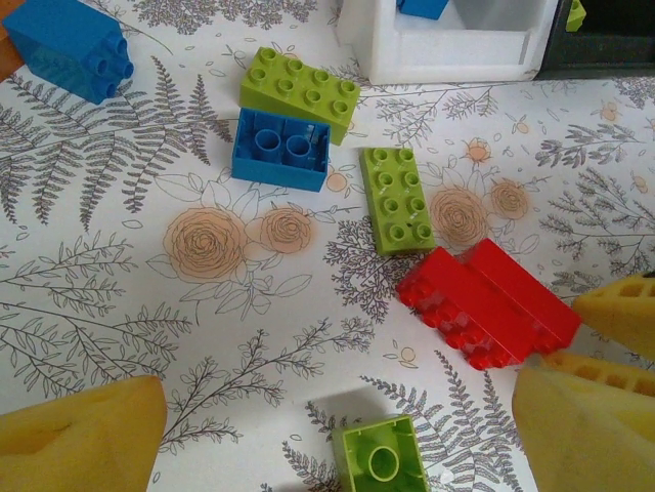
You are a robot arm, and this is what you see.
Question: Do we move right or left to line up with the long lime green brick at <278, 84>? Tell me briefly.
Answer: From what I can see, left.

Question: Do we move right or left to line up with the lime green lego at <379, 456>? Tell me briefly.
Answer: From what I can see, right.

Question: Do we move right or left to line up with the blue lego at <72, 45>? Tell me briefly.
Answer: From what I can see, left.

Question: Do we move right or left to line up with the blue brick at <280, 151>? Tell me briefly.
Answer: From what I can see, left.

Question: gripper pushed 4 inches where it points... still short of the blue brick at <280, 151>? Write 1 for yes and 0 for no.
Answer: 1

